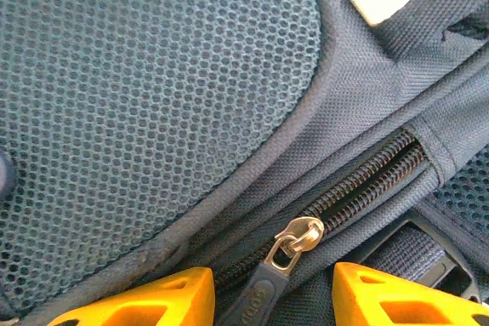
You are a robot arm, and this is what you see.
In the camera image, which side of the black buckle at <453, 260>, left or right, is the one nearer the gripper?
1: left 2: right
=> 1: left
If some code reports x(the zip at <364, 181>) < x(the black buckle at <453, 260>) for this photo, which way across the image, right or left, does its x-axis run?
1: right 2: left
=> 1: right
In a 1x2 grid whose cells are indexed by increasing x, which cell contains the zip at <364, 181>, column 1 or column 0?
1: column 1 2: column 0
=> 1: column 1
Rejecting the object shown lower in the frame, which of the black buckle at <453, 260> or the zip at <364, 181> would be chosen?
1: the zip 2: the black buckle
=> 1: the zip
